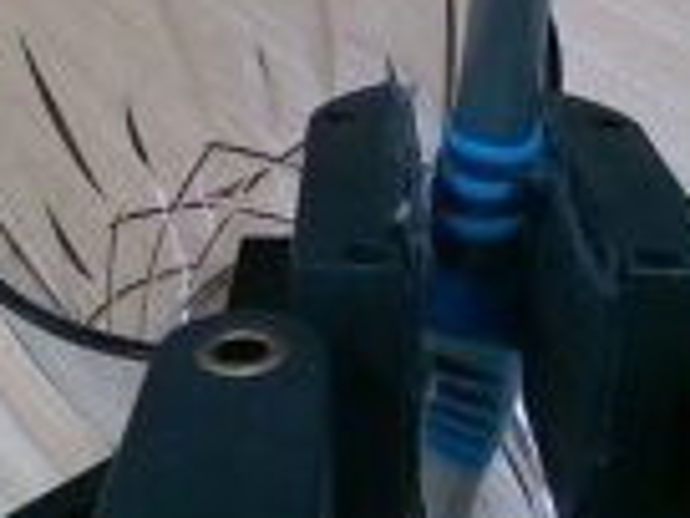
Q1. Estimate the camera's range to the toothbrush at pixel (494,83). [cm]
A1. approximately 8.7 cm

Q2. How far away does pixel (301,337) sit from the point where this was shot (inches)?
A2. approximately 3.0 in

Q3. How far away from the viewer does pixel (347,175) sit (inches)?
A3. approximately 3.6 in

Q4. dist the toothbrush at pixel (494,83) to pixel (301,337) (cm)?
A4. approximately 2.7 cm

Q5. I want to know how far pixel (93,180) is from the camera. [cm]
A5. approximately 17.9 cm

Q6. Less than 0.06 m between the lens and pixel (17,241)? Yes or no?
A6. no

